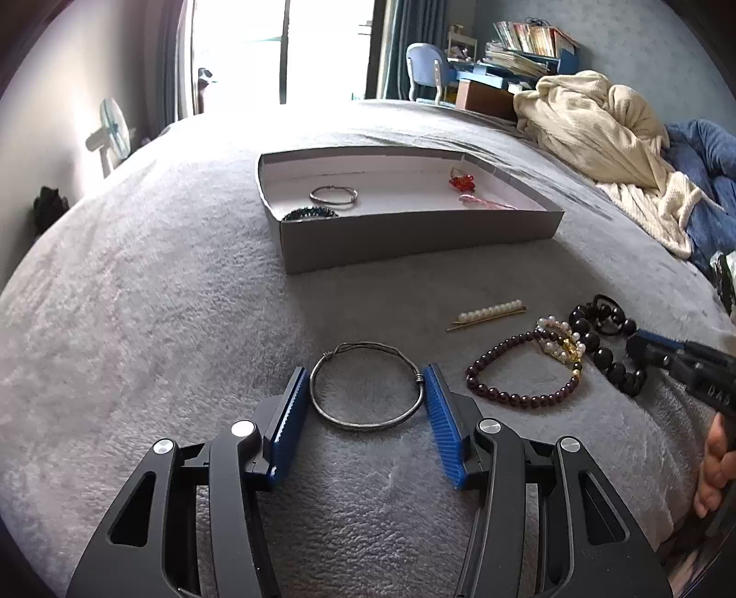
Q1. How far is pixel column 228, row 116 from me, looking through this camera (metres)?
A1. 0.687 metres

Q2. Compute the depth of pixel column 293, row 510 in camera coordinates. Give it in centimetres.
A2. 7.4 centimetres

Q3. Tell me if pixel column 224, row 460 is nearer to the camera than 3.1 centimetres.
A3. nope

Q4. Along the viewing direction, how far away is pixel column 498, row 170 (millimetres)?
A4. 324 millimetres

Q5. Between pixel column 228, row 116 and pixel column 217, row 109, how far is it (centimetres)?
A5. 222.7 centimetres

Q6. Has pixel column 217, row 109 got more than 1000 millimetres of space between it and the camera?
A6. yep

